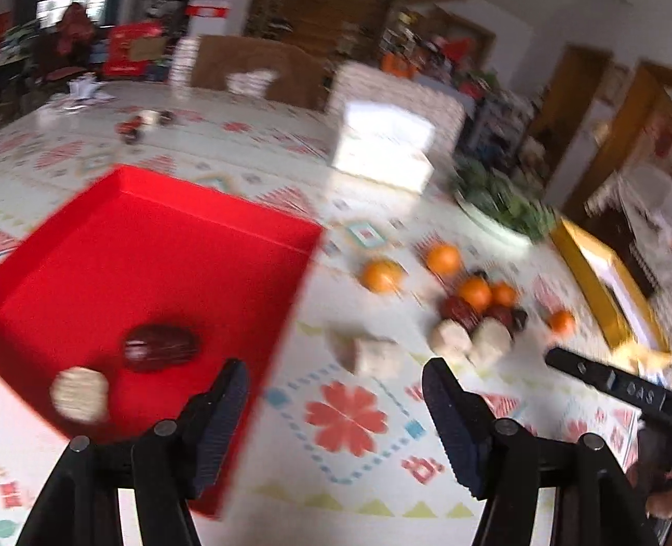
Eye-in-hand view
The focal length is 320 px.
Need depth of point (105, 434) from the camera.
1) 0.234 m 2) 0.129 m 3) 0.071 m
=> 2
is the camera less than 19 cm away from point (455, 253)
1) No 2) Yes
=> 1
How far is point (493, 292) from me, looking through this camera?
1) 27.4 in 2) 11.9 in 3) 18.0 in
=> 2
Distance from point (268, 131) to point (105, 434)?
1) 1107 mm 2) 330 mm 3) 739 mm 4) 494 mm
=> 4
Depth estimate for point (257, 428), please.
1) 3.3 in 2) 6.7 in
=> 2
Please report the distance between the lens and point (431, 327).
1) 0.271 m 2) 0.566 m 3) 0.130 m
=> 1
